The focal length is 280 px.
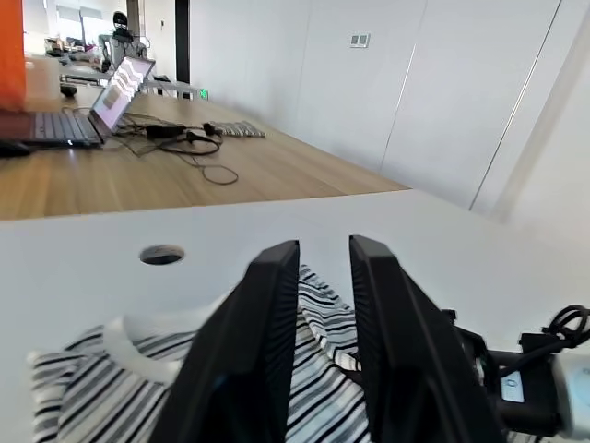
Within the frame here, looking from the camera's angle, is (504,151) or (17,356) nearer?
(17,356)

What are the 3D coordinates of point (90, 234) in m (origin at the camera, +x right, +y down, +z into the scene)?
(-0.269, -0.001, 0.352)

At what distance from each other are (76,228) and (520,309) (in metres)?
0.62

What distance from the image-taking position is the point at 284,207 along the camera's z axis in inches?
20.93

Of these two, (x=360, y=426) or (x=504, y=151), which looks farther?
(x=504, y=151)

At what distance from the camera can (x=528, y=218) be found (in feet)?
3.29

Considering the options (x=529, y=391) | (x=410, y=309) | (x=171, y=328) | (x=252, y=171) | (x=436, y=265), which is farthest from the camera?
(x=252, y=171)

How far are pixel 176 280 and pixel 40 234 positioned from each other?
0.17m

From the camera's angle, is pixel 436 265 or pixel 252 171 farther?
pixel 252 171

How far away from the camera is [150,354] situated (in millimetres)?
233

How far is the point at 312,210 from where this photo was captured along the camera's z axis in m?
0.55

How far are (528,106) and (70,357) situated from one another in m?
1.31

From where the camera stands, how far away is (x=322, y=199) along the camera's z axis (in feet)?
1.99

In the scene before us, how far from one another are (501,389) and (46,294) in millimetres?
397

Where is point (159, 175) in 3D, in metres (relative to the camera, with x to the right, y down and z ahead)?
(-0.301, -0.125, 0.581)

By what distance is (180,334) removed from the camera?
0.26 metres

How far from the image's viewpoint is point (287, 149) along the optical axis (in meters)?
1.14

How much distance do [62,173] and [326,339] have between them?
547mm

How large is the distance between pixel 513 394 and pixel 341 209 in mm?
435

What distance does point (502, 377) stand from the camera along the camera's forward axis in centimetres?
19.9

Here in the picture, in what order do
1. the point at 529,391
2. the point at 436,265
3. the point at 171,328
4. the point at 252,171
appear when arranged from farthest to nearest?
1. the point at 252,171
2. the point at 436,265
3. the point at 171,328
4. the point at 529,391

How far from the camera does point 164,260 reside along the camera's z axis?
34.9cm

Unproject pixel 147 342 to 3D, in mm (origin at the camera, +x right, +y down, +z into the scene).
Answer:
(-137, 93, 244)
